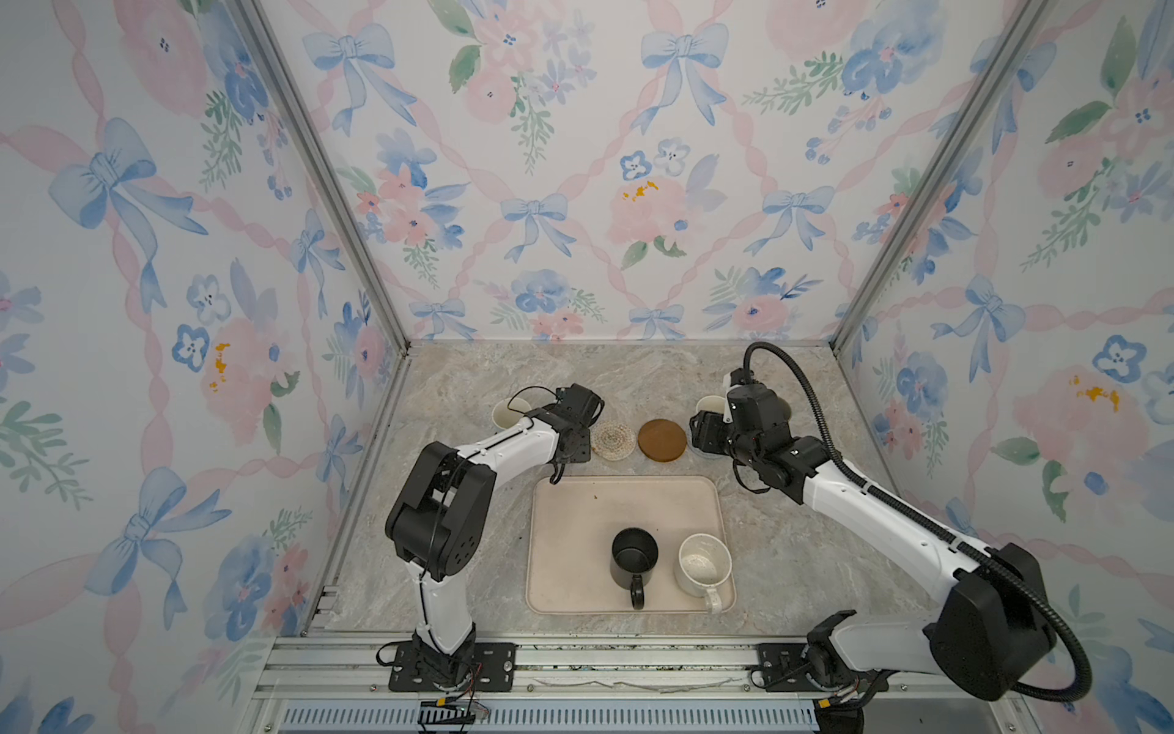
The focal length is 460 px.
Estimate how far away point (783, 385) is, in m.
1.152
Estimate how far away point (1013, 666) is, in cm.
42.2
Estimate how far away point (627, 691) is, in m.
0.738
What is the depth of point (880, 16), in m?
0.724
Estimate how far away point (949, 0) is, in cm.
71.3
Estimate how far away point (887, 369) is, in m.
1.072
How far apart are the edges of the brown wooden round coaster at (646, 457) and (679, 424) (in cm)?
11.0
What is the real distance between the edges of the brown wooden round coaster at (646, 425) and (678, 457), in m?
0.100
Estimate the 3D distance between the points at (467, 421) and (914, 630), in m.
0.890
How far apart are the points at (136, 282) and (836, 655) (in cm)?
100.6
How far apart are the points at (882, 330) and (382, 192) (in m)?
1.167
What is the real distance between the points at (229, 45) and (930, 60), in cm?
111.7
